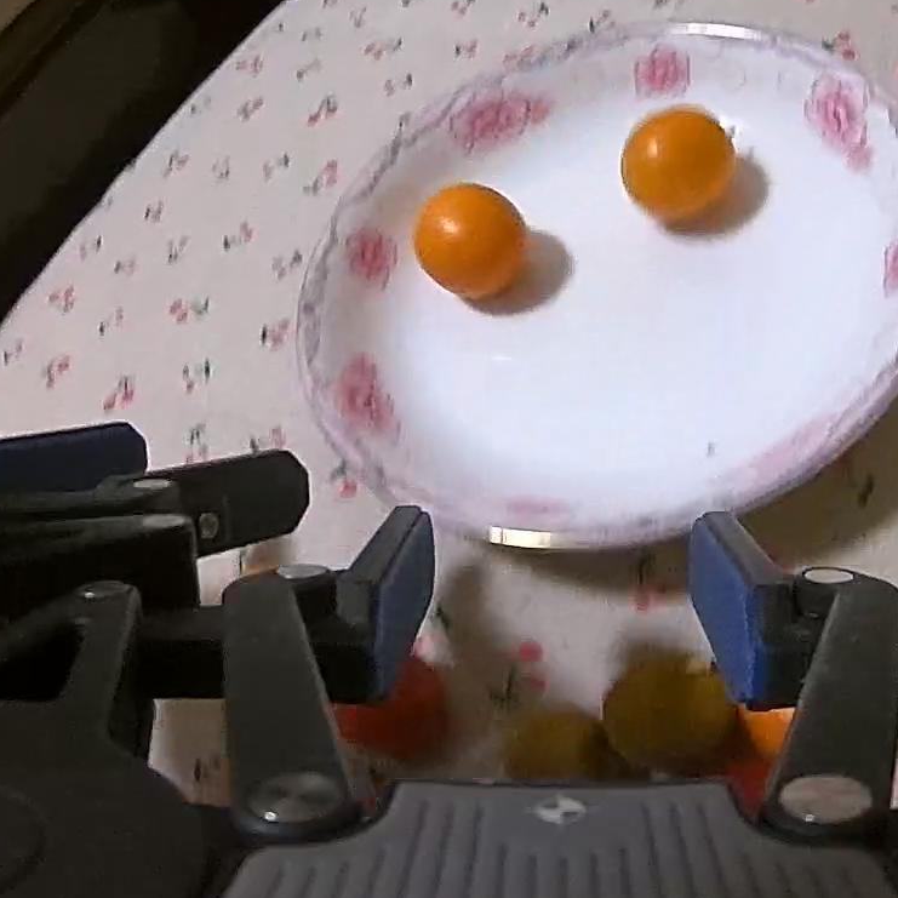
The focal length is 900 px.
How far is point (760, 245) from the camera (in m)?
0.263
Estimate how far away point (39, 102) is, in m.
0.402
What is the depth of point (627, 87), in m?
0.304
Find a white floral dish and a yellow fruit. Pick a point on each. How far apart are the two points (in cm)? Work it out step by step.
White floral dish: at (655, 378), depth ≈ 24.7 cm
Yellow fruit: at (473, 241), depth ≈ 26.2 cm
Difference across the image ≈ 6.4 cm
Depth difference = 26.2 - 24.7 = 1.5 cm
Total distance = √(difference across the image² + depth difference²) = √(6.4² + 1.5²) = 6.6 cm
